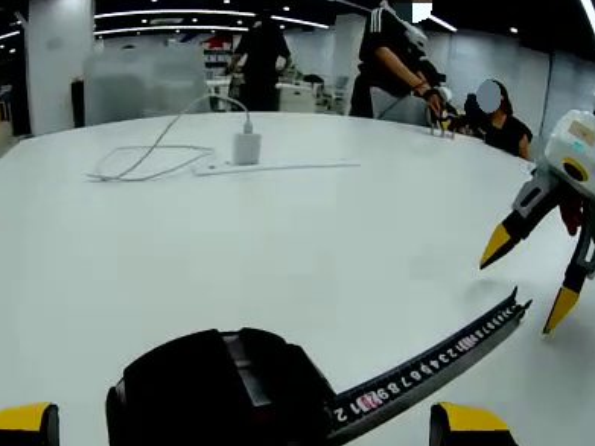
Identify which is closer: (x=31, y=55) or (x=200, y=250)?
(x=200, y=250)

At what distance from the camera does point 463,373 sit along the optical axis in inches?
7.60

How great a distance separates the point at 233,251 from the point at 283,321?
0.321ft

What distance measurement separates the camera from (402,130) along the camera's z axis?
1230 mm

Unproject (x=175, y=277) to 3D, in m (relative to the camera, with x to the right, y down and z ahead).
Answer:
(-0.100, 0.044, 0.247)

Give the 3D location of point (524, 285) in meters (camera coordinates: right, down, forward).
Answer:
(0.277, 0.063, 0.313)

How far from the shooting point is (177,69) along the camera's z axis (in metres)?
0.97

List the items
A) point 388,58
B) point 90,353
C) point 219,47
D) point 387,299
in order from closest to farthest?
point 90,353 < point 387,299 < point 388,58 < point 219,47

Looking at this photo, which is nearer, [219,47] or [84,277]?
[84,277]

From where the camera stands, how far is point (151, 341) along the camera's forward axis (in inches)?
7.25

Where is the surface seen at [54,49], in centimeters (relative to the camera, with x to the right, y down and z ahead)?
(-304.8, -246.7, 288.5)

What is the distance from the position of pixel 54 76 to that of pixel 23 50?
662 millimetres

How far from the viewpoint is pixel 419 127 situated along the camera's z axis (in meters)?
1.45

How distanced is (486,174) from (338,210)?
26.03 inches

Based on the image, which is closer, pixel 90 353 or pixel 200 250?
pixel 90 353

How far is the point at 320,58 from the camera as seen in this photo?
602.9cm

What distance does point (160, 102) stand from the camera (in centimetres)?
96.7

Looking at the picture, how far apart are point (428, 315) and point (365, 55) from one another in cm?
150.4

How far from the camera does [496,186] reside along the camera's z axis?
2.357 ft

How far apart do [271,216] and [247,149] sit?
188mm

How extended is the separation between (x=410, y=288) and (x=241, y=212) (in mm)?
204

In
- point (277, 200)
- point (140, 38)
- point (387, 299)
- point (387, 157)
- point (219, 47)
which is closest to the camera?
point (387, 299)

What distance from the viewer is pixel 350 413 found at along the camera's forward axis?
150 mm
